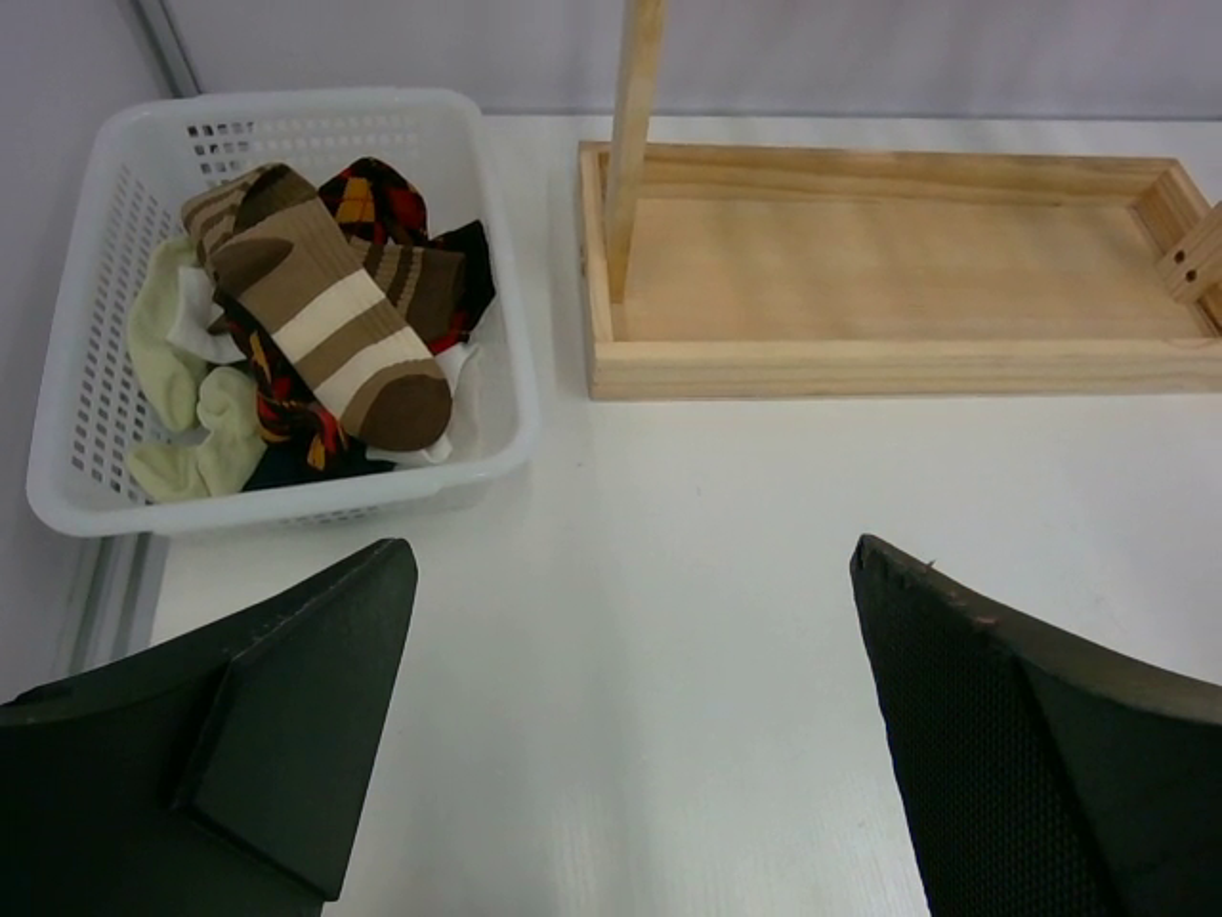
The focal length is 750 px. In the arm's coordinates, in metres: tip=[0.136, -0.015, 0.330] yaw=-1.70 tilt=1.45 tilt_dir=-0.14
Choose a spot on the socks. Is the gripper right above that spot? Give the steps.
Socks: pixel (335, 335)
Going straight down, the gripper lands at: (579, 802)
Gap right in the picture ≈ -0.170 m
Gap up in the picture ≈ 0.259 m
Picture right, in the arm's axes = (cos(yaw), sin(yaw)) = (cos(-1.70), sin(-1.70)) = (-0.129, -0.992)
Picture up, in the arm's axes = (-sin(yaw), cos(yaw)) = (0.992, -0.129)
Move = gap right × picture right + gap up × picture up = -0.170 × (-0.129, -0.992) + 0.259 × (0.992, -0.129) = (0.279, 0.135) m
Target = tip + move = (0.136, -0.015) + (0.279, 0.135) = (0.415, 0.120) m
Distance to move = √(0.279² + 0.135²) = 0.310 m
Lined up (within 0.02 m)? 0.310 ≥ 0.02, so no
